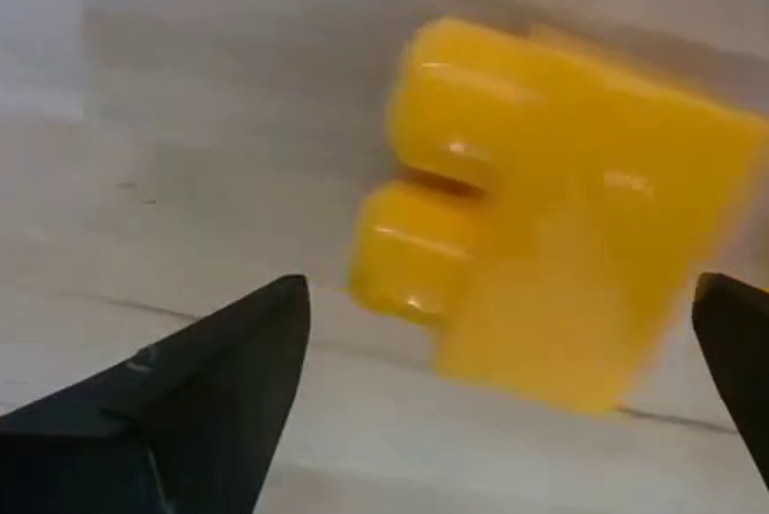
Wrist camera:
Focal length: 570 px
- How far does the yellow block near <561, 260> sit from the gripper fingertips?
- 0.6 inches.
